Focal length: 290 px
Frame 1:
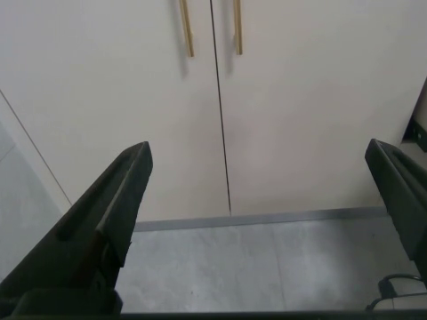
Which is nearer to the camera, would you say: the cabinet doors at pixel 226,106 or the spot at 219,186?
The cabinet doors at pixel 226,106
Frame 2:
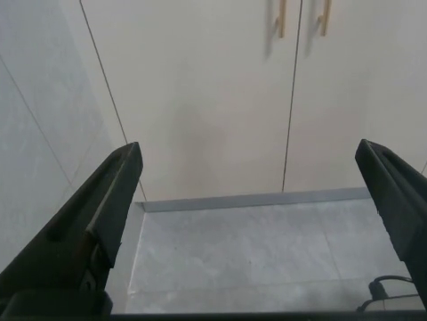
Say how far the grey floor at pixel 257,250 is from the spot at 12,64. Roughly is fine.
28 in
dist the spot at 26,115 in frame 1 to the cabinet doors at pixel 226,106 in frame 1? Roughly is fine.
16 in
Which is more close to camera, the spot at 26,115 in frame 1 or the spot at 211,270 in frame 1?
The spot at 26,115 in frame 1
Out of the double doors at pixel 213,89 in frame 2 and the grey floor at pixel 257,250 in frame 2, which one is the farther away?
The grey floor
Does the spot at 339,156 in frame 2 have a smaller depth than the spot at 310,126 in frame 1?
No
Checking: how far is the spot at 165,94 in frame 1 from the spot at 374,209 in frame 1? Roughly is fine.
28 in
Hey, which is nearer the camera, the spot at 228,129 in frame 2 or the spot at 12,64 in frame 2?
The spot at 12,64 in frame 2
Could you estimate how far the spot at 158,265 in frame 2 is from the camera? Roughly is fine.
33 in
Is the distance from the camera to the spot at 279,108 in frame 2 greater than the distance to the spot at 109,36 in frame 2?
Yes
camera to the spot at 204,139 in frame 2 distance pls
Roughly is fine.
29 in
